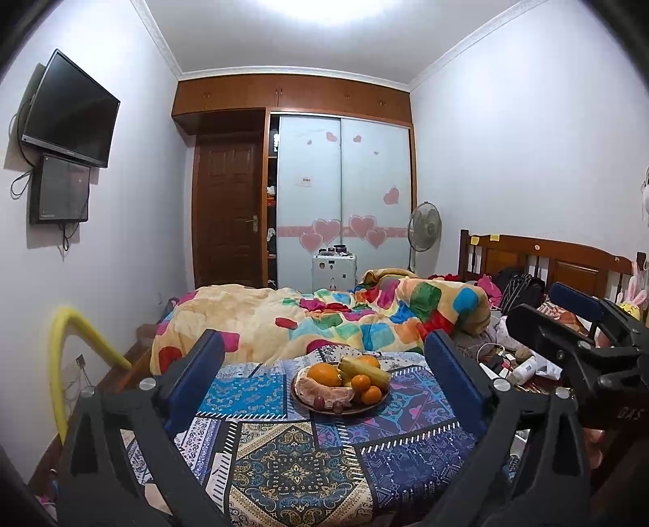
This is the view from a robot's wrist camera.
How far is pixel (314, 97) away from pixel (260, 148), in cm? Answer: Approximately 91 cm.
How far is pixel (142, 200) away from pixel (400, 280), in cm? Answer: Approximately 195 cm.
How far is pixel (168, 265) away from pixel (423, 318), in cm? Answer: Approximately 230 cm.
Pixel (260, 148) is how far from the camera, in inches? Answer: I'd estimate 105 in.
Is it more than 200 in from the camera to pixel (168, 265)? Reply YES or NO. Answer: NO
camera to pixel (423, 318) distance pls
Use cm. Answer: I'd estimate 90 cm.
